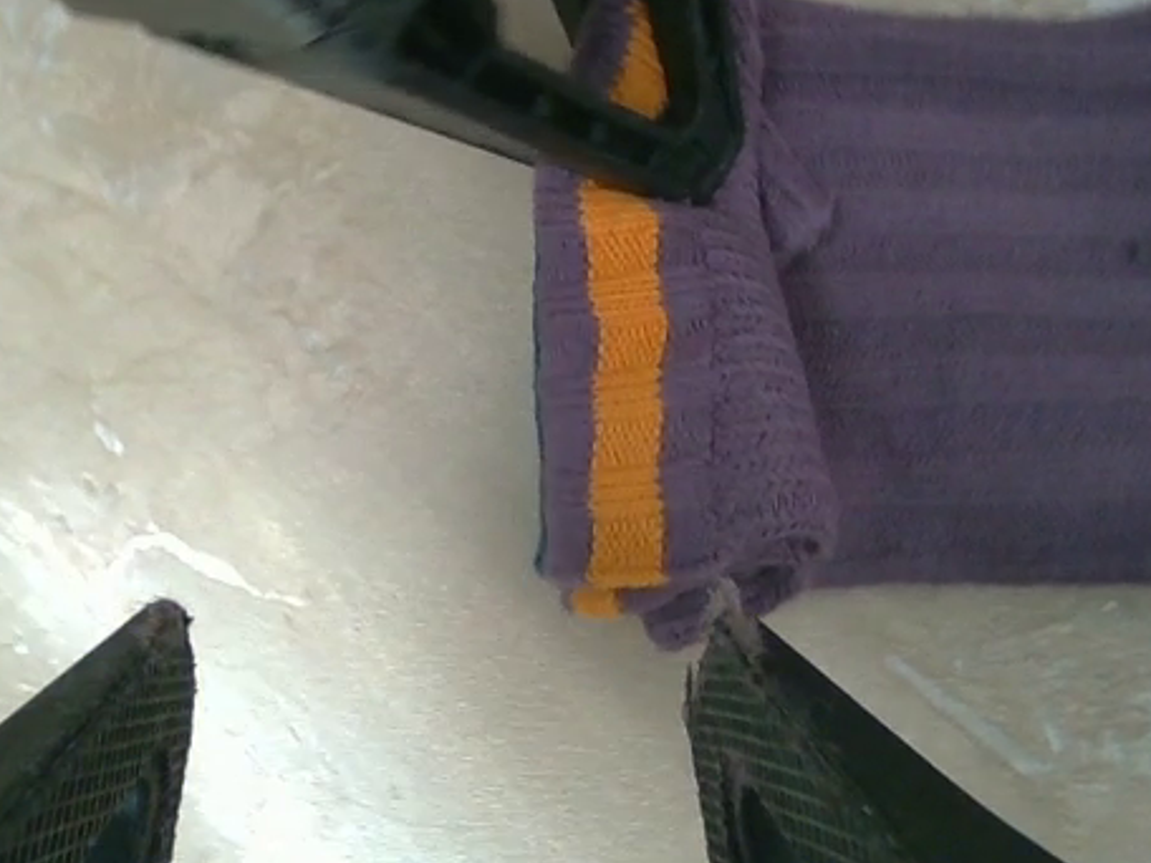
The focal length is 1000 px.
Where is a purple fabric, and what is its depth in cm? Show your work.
Pixel: (983, 379)
Edge pixels: (940, 18), (940, 581)
Size in the image = 581 - 18 = 563 px
True size ≈ 9.0 cm
Distance = focal length × true size / size in the image = 1000 × 9.0 / 563 = 16.0 cm
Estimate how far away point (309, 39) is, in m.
0.09
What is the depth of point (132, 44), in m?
0.19
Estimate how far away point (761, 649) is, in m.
0.08
